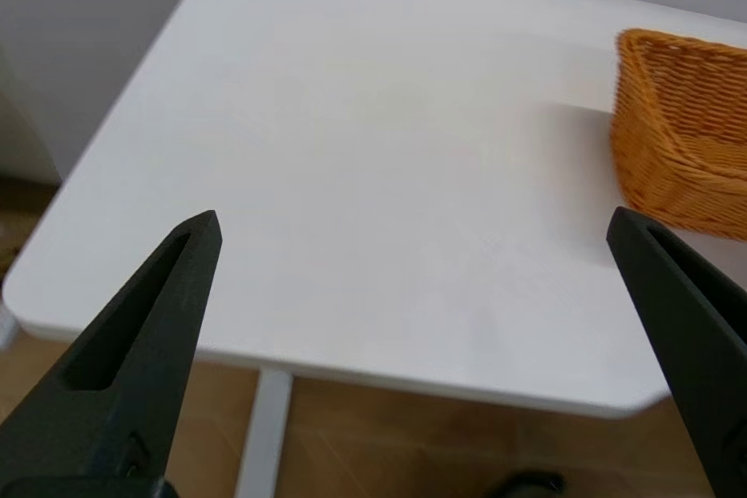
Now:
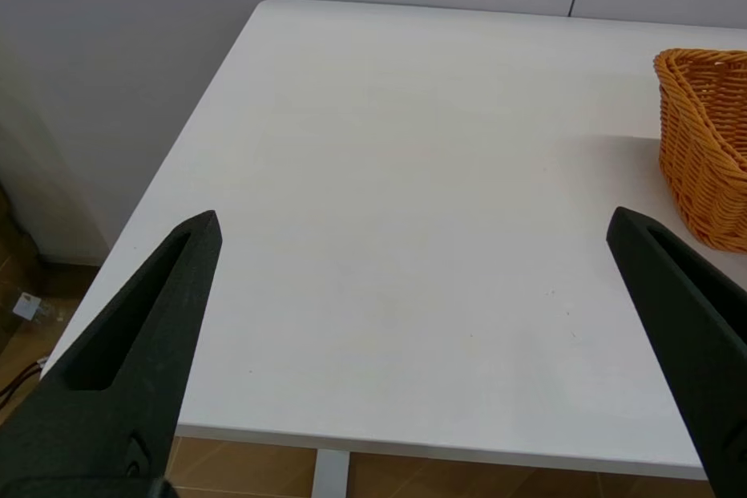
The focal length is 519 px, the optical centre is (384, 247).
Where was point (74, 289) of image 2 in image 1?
[13, 201]
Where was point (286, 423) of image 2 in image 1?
[245, 346]
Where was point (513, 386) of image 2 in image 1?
[453, 327]
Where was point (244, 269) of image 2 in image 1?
[209, 200]
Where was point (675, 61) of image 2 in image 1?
[636, 41]
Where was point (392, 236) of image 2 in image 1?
[355, 181]
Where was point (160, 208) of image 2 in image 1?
[126, 131]
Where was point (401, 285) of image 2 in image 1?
[360, 228]
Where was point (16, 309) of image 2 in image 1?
out of view
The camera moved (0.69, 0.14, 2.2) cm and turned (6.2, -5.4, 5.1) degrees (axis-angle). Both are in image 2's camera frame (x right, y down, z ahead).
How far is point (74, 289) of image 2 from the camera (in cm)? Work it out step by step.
Match in image 1: (13, 201)
Lens distortion: small
Corrected for the turn = (13, 201) rotated by (-6.2, 5.4, -5.1) degrees = (83, 287)
Shift in x = 83 - 74 = 9 px, too small to triangulate
Depth by eye ≈ 119.7 cm
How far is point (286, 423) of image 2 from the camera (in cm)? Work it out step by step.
Match in image 1: (245, 346)
Lens distortion: small
Corrected for the turn = (245, 346) rotated by (-6.2, 5.4, -5.1) degrees = (305, 413)
Shift in x = 305 - 286 = 19 px
Pixels from centre = 305 - 384 = -79 px
Depth = (focal length × move right - pixels from centre × move ahead) / shift = (519 × 0.69 - (-79) × 2.2) / 19 = (358.11 - (-173.8)) / 19 = 531.91 / 19 = 28.0 cm
